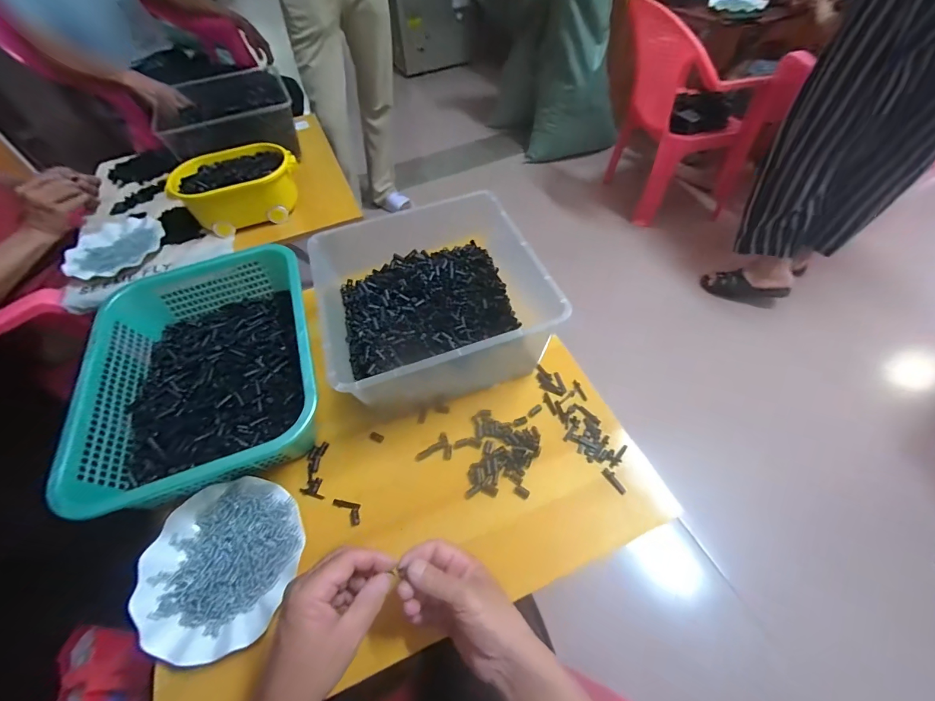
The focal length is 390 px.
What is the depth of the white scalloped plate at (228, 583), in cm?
45.7
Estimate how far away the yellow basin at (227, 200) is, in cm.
84.9
